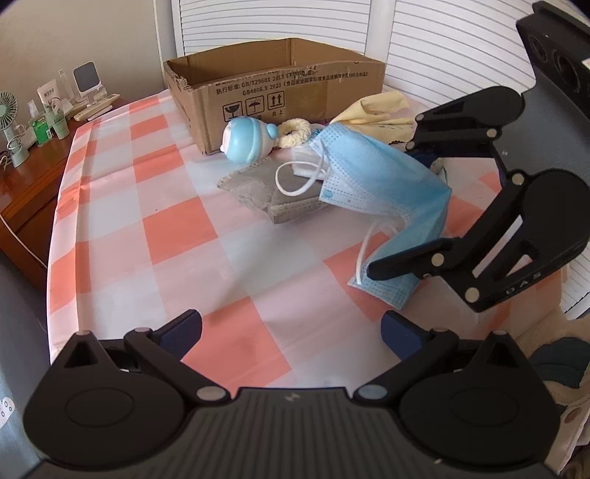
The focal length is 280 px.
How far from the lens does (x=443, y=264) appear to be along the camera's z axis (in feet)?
0.39

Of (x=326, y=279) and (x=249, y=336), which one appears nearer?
(x=249, y=336)

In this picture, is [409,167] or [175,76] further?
[175,76]

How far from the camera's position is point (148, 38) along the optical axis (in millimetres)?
670

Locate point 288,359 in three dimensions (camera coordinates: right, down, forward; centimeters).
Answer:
(-0.2, 6.2, 14.2)

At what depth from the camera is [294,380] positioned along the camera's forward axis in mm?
135

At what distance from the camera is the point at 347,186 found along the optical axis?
168 millimetres

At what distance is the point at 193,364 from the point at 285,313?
6.3 cm

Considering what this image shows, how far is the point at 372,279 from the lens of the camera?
0.15 m

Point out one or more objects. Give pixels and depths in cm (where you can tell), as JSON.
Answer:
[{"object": "blue round toy", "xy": [247, 138], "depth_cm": 22.4}, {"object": "grey cloth", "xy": [258, 184], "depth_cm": 20.5}, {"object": "yellow cloth", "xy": [372, 111], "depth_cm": 27.6}, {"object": "open cardboard box", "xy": [280, 88], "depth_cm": 24.5}, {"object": "wooden nightstand", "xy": [26, 177]}, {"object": "cream scrunchie", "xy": [295, 133], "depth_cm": 27.1}]

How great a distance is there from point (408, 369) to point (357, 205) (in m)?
0.12

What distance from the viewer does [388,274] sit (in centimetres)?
14.8

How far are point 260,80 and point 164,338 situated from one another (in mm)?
236

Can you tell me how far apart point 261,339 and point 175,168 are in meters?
0.20

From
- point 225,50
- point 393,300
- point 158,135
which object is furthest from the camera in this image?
point 225,50

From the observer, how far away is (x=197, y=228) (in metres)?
0.20

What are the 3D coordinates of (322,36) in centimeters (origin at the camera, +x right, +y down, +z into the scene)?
(7.4, -49.2, 50.4)

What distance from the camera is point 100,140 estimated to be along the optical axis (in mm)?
302
